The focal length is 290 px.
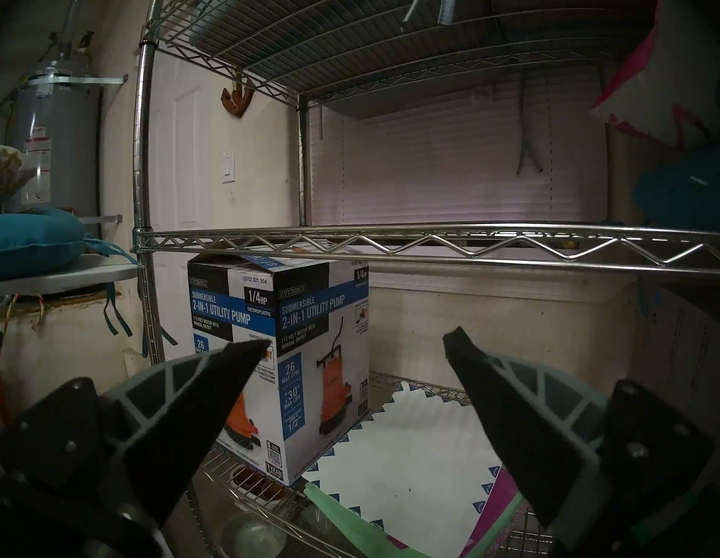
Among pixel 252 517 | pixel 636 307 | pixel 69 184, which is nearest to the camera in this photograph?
pixel 636 307

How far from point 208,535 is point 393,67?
3.677ft

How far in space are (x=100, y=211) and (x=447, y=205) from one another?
2.239 metres

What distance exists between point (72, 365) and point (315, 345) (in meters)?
2.110

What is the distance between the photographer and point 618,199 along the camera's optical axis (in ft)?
1.816

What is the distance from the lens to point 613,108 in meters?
0.341

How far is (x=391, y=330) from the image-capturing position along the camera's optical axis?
80.4 cm

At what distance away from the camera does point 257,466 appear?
1.421 ft

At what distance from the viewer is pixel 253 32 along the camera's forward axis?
438 mm

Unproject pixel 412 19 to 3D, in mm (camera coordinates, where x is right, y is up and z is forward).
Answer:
(89, 430, 418)

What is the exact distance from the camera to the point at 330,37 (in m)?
0.470

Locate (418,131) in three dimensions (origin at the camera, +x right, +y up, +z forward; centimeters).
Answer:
(16.0, 40.1, 76.1)

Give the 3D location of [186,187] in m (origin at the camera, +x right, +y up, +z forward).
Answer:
(-0.771, 0.406, 1.210)

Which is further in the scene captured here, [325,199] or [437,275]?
[325,199]

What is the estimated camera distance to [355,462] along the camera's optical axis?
0.411 m

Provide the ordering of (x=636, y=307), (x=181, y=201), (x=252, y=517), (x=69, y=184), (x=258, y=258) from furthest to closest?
1. (x=69, y=184)
2. (x=181, y=201)
3. (x=252, y=517)
4. (x=636, y=307)
5. (x=258, y=258)

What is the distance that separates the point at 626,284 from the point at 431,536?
2.014 feet

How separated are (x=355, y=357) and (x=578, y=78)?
2.582 feet

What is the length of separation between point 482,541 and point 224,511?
39.56 inches

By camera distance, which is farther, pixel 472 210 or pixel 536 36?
pixel 472 210

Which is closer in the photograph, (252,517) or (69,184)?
(252,517)

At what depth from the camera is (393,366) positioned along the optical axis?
81.9 centimetres

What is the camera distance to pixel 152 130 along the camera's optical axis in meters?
1.320
